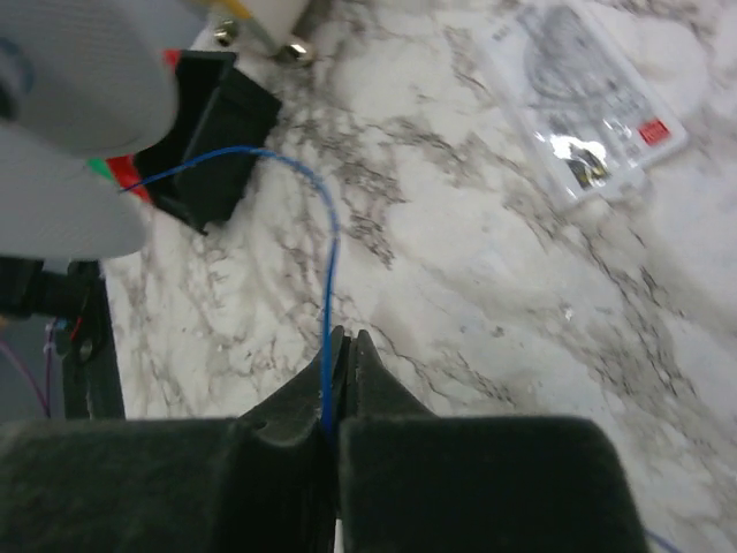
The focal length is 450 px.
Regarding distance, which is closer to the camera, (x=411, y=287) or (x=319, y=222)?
(x=411, y=287)

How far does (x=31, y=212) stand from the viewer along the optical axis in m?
0.166

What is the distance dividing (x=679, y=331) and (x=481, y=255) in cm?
12.7

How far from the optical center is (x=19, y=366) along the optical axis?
2.464ft

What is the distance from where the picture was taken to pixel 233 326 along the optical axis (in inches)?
18.07

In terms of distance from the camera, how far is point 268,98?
486 millimetres

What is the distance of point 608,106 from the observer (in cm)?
29.1

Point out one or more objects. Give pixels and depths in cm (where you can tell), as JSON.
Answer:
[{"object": "protractor", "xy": [587, 121], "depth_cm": 29.7}, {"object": "cable", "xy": [328, 300]}]

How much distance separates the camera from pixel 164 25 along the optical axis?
0.697 m

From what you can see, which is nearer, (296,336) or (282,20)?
(296,336)

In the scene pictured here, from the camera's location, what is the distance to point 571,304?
27.7cm

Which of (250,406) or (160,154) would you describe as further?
(160,154)

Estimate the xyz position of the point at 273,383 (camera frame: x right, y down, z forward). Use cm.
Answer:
(-8.9, 9.3, 40.7)

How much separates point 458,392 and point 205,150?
33.9 cm

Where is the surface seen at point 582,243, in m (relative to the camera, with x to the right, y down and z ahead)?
(0.132, -0.023, 0.283)

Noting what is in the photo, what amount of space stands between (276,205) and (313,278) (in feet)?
0.342

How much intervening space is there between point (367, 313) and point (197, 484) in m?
0.335

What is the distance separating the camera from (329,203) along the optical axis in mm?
418
